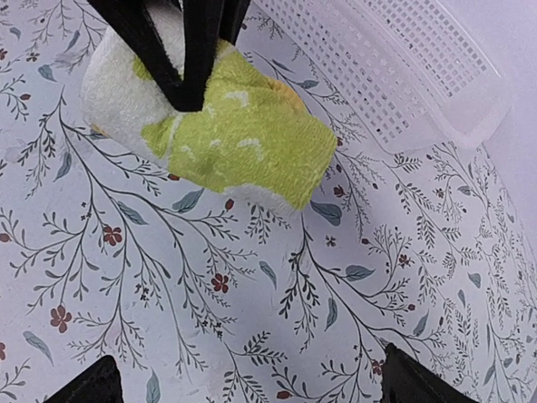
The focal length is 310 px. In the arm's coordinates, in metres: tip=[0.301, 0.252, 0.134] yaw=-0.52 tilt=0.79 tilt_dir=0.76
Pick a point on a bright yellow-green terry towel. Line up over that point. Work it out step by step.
Bright yellow-green terry towel: pixel (253, 145)
Spot straight below the gripper: (204, 341)
Gap right in the picture: about 0.004 m
Gap up in the picture: about 0.086 m
Picture right, in the arm's axes = (cos(yaw), sin(yaw)) = (cos(-0.52), sin(-0.52)) = (0.868, -0.497)
Picture up, in the arm's axes = (-sin(yaw), cos(yaw)) = (0.497, 0.868)
Move = gap right * picture right + gap up * picture up = 0.004 * (0.868, -0.497) + 0.086 * (0.497, 0.868) = (0.046, 0.073) m
Goal = tip + move = (0.301, 0.252) + (0.046, 0.073) = (0.347, 0.325) m
Distance to move = sqrt(0.046^2 + 0.073^2) = 0.086 m
Already lined up (within 0.02 m)? 0.086 >= 0.02, so no
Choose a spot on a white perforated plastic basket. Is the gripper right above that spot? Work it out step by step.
White perforated plastic basket: pixel (416, 88)
Spot straight below the gripper: (204, 341)
Gap right in the picture: about 0.146 m
Gap up in the picture: about 0.176 m
Picture right, in the arm's axes = (cos(yaw), sin(yaw)) = (cos(-0.52), sin(-0.52)) = (0.868, -0.497)
Picture up, in the arm's axes = (-sin(yaw), cos(yaw)) = (0.497, 0.868)
Move = gap right * picture right + gap up * picture up = 0.146 * (0.868, -0.497) + 0.176 * (0.497, 0.868) = (0.214, 0.080) m
Goal = tip + move = (0.301, 0.252) + (0.214, 0.080) = (0.515, 0.332) m
Distance to move = sqrt(0.214^2 + 0.080^2) = 0.228 m
Lined up (within 0.02 m)? 0.228 >= 0.02, so no
